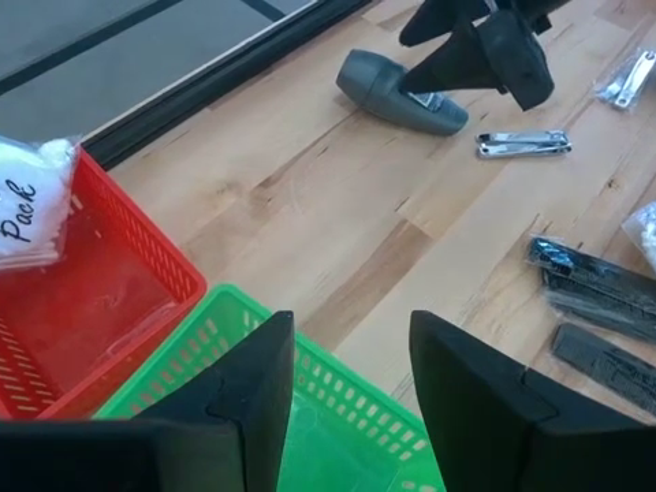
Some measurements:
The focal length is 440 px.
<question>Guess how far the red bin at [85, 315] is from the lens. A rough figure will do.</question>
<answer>28 centimeters</answer>
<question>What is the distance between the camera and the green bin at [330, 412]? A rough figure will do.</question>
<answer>25 centimeters</answer>
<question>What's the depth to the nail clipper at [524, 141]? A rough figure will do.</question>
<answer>38 centimeters</answer>
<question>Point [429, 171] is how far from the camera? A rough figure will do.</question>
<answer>36 centimeters</answer>
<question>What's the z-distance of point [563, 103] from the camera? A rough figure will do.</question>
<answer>41 centimeters</answer>
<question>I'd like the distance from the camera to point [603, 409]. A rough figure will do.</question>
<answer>6 centimeters</answer>
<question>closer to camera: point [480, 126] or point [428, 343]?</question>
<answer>point [428, 343]</answer>
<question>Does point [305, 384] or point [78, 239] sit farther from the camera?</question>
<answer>point [78, 239]</answer>
